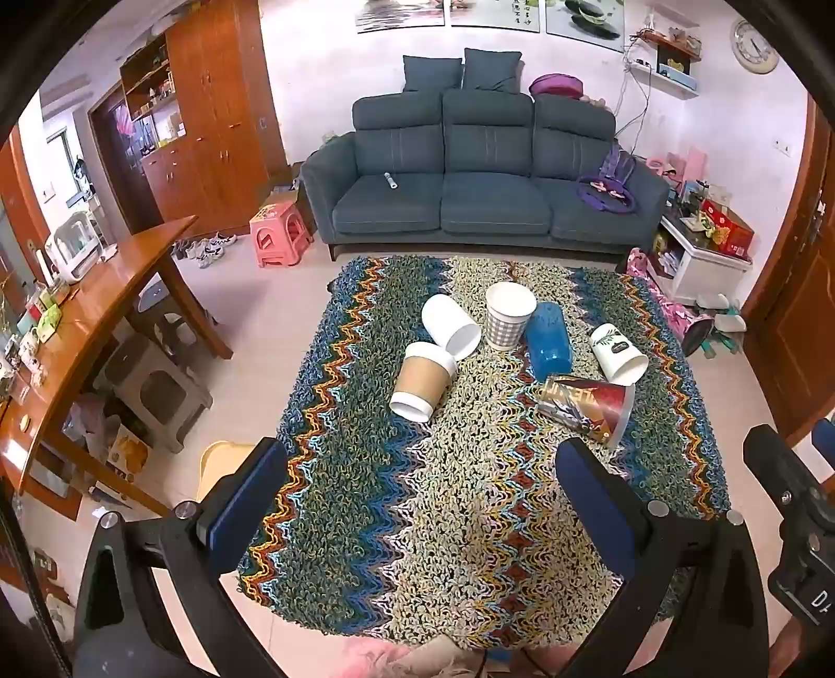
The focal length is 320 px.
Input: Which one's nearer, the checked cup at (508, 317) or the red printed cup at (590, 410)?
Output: red printed cup
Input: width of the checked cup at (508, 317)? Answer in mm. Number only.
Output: 60
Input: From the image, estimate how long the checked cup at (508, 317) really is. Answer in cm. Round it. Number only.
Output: 10
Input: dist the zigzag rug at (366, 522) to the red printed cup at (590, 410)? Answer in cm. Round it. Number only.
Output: 28
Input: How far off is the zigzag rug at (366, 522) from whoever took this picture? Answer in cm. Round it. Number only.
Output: 32
